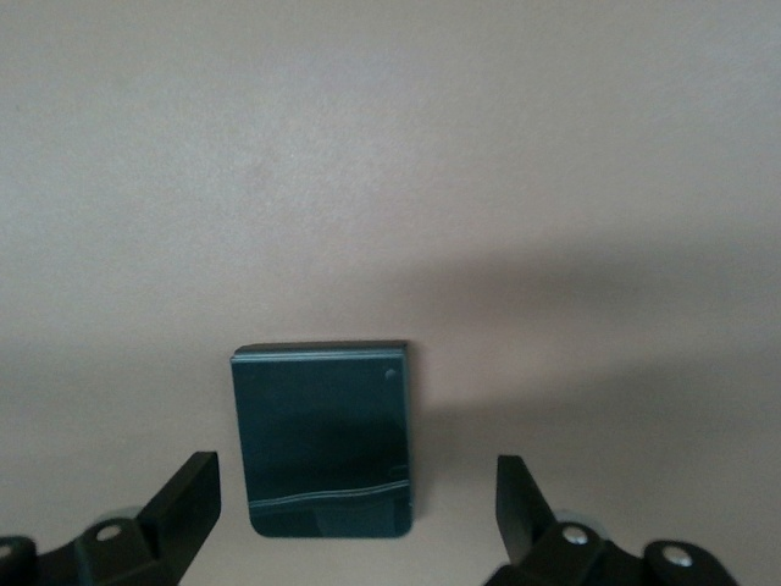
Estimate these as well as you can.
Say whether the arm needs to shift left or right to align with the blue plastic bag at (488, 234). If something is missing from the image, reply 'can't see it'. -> can't see it
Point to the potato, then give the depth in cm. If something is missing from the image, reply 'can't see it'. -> can't see it
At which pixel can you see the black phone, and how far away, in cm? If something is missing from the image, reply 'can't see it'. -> (322, 434), 20 centimetres
